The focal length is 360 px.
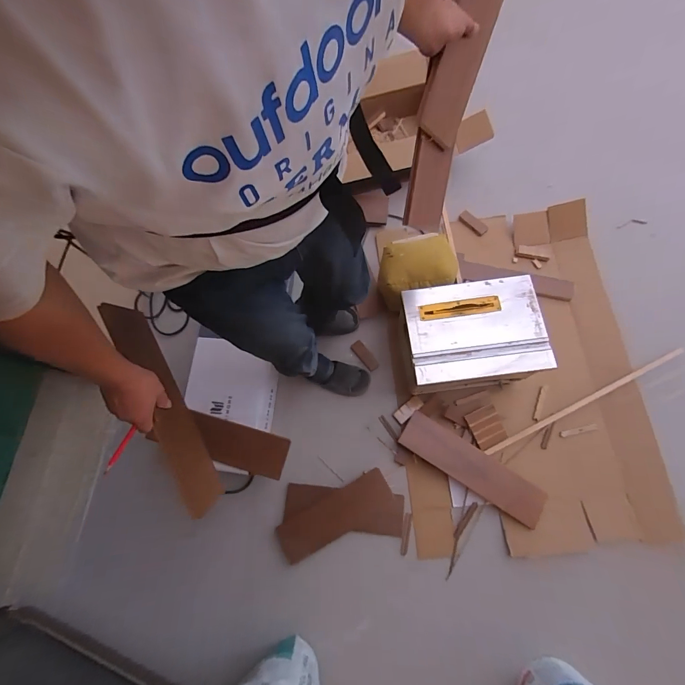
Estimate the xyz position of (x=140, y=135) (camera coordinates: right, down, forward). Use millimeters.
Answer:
(-104, -107, 186)

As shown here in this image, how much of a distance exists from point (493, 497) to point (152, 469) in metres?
1.282

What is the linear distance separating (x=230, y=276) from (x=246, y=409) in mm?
737

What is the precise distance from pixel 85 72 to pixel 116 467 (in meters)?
1.571

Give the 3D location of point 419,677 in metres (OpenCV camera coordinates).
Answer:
(0.272, 1.185, 1.277)

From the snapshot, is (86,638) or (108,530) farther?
(108,530)

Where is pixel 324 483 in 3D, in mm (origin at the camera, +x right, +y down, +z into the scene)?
(-64, 500, 1280)

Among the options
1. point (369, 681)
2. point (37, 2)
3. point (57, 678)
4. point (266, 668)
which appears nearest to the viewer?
point (37, 2)

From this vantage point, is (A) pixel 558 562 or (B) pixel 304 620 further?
(B) pixel 304 620

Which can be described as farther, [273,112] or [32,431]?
[32,431]

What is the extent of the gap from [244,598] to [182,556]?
286 mm

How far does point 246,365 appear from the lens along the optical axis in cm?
126.1

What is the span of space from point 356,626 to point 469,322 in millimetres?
1224

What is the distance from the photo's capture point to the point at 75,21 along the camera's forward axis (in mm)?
139

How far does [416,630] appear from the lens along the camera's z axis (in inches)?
52.00

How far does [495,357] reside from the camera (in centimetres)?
107.7

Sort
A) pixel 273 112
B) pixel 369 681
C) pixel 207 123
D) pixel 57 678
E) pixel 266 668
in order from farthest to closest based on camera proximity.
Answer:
pixel 369 681, pixel 57 678, pixel 266 668, pixel 273 112, pixel 207 123

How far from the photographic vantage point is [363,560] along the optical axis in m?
1.452

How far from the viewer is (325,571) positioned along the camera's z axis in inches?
57.39

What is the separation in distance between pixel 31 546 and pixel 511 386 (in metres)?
1.752

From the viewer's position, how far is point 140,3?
0.483 ft

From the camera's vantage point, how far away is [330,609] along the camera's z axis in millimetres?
1402

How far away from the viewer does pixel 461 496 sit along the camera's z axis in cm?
121.6
